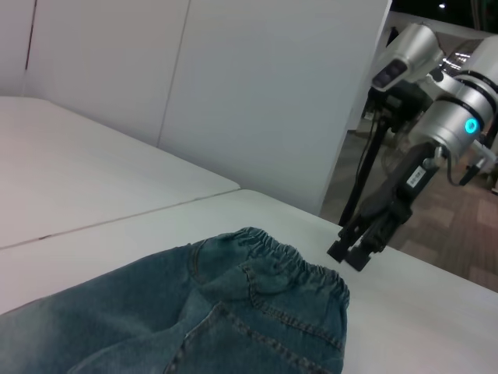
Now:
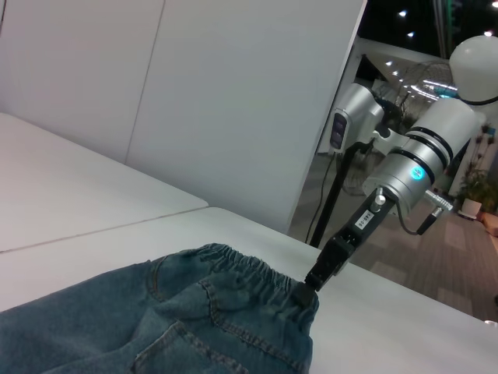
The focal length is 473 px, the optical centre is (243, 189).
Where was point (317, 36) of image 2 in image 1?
[350, 15]
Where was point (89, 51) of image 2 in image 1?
[121, 36]
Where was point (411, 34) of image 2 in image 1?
[442, 5]
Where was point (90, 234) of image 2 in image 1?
[131, 218]
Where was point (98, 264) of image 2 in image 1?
[140, 247]
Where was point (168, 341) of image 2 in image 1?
[213, 321]
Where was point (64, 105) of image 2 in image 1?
[99, 90]
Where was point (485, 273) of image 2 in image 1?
out of view
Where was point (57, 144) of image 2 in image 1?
[93, 129]
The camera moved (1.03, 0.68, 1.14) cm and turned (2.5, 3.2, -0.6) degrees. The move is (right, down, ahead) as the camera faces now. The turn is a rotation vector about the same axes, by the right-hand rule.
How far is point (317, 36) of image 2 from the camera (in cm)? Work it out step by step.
Match in image 1: (350, 15)
Lens distortion: small
With the camera's turn undone = (350, 15) rotated by (-2.5, -3.2, 0.6) degrees = (323, 41)
Parallax in x = 323 - 317 = 6 px, too small to triangulate
Depth by eye ≈ 85.3 cm
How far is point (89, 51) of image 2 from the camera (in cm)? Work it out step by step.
Match in image 1: (121, 36)
Lens distortion: small
With the camera's turn undone = (121, 36) rotated by (-2.5, -3.2, 0.6) degrees = (96, 55)
Parallax in x = 96 - 89 = 7 px, too small to triangulate
Depth by eye ≈ 103.4 cm
